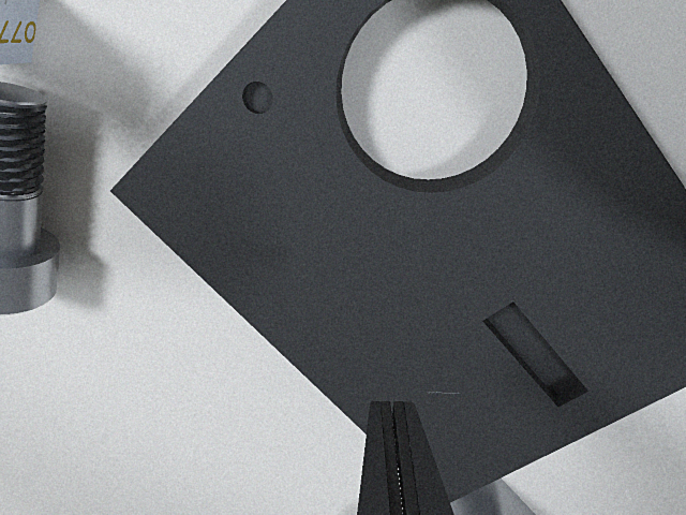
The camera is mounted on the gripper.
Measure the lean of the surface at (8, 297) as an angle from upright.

Around 50°

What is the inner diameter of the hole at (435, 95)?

Around 0.053 m

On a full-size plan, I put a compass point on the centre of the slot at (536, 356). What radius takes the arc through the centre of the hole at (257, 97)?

Around 0.117 m

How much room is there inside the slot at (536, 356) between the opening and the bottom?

Around 0.008 m

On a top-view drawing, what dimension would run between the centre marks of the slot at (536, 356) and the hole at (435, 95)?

Around 0.089 m

